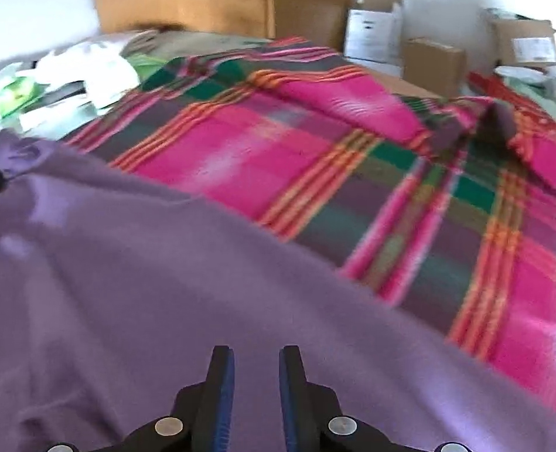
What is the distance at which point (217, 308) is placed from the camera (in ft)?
0.621

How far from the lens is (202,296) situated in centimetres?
19.4

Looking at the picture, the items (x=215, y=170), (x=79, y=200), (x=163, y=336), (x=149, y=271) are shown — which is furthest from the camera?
(x=215, y=170)

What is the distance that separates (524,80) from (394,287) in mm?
1034

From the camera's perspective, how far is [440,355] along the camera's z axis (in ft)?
0.565

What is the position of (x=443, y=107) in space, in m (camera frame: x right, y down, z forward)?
(0.164, -0.120, 0.319)

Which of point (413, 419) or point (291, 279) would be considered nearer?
point (413, 419)

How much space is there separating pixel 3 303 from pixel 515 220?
0.389m

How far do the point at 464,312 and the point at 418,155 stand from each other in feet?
0.527

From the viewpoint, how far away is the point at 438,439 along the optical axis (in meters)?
0.141

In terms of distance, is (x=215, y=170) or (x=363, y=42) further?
(x=363, y=42)

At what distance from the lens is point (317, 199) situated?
0.264 m

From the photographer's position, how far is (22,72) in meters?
0.719

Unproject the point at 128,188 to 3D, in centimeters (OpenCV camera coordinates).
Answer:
(-11.4, -3.1, 26.0)

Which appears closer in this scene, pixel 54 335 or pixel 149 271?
pixel 54 335

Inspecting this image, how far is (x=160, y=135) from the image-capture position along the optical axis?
324mm

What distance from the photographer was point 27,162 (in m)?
0.258

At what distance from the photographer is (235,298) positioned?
195mm

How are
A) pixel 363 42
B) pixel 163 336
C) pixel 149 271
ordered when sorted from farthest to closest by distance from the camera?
pixel 363 42 > pixel 149 271 > pixel 163 336

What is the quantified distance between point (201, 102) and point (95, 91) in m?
0.301

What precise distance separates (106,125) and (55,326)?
0.797 feet

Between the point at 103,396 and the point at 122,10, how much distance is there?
4.478ft

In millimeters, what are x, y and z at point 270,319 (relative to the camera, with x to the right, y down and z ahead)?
(-4, 49, 187)
